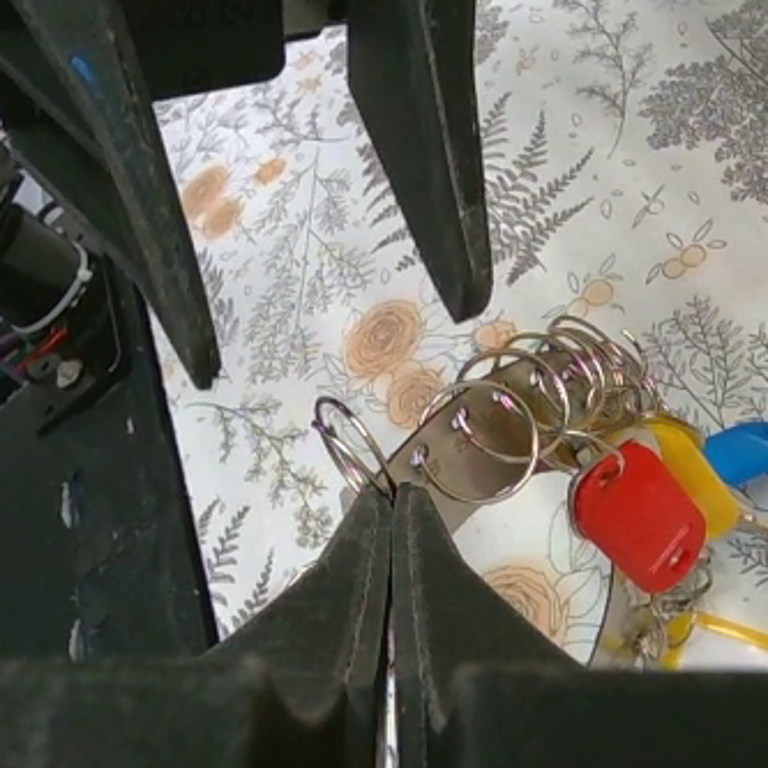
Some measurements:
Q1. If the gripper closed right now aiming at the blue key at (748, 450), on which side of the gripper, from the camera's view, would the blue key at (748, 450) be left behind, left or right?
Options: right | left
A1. right

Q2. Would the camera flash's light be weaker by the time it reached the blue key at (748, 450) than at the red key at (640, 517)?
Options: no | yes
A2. yes

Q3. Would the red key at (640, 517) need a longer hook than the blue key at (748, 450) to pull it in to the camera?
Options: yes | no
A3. no

